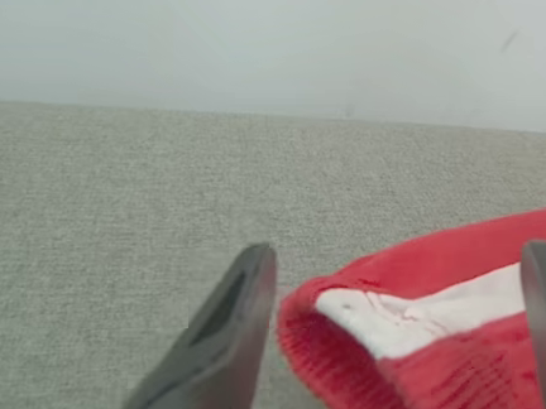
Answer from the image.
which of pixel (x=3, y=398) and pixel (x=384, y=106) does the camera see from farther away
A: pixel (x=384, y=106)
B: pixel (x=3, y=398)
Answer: A
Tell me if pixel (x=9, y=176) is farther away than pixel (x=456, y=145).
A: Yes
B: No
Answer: B
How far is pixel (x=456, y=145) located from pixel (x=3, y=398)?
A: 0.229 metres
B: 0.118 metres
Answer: A
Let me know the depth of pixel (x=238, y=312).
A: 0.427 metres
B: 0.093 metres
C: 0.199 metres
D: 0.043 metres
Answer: B
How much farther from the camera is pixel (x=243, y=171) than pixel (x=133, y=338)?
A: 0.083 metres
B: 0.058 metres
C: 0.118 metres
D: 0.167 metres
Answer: A
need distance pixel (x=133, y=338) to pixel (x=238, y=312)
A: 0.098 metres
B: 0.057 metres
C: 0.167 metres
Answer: A
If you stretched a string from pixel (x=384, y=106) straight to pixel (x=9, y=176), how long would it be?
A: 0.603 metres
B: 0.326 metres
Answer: B
